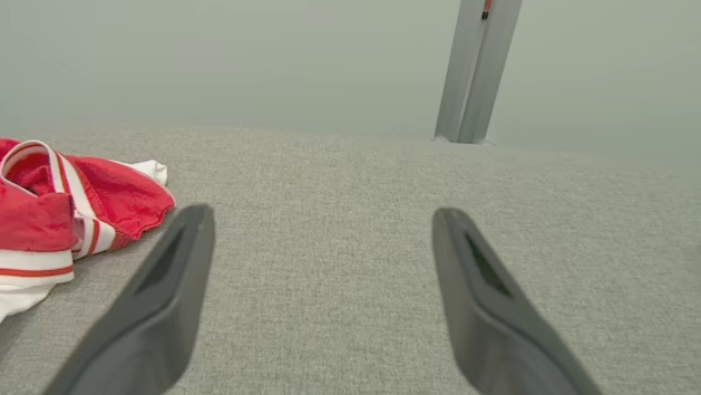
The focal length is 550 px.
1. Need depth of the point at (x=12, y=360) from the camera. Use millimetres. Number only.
230
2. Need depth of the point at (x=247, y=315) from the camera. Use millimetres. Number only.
266
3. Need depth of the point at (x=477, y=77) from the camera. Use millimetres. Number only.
766
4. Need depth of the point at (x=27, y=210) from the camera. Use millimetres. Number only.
253
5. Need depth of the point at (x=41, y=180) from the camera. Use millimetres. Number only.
291
